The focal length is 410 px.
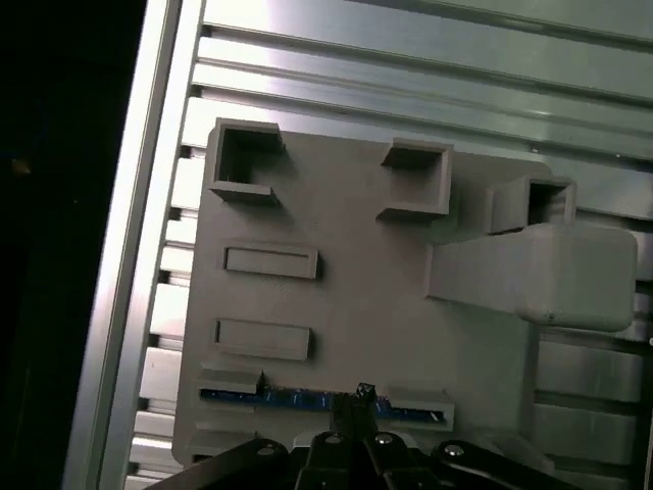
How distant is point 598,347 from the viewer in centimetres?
25.9

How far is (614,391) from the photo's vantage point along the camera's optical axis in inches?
10.08

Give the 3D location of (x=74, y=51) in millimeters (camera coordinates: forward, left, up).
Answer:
(1040, 651, 518)

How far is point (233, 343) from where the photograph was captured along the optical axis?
0.233 metres

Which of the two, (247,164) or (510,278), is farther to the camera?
(247,164)

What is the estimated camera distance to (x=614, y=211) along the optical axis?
0.260 metres

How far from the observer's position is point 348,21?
0.260 meters

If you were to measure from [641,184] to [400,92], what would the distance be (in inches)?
6.65

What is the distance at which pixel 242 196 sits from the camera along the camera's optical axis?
0.729ft

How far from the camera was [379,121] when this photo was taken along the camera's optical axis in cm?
25.8

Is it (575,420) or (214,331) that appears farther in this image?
(575,420)

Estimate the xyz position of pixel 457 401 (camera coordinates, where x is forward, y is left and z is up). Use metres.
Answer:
(0.247, -0.081, -0.093)

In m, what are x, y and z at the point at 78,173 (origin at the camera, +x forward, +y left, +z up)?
(1.026, 0.632, 0.199)

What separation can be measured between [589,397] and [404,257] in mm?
152

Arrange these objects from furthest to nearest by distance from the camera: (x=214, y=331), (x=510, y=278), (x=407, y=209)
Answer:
(x=214, y=331)
(x=407, y=209)
(x=510, y=278)

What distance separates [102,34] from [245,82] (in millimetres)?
1052

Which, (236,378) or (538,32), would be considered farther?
(538,32)

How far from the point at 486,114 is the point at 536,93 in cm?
3.8

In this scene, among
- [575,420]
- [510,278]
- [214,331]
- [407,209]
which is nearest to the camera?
[510,278]

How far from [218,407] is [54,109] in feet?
3.705

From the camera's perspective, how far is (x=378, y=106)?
258 mm

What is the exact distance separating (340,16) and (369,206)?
12.6cm

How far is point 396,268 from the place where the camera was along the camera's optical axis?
24.8 cm
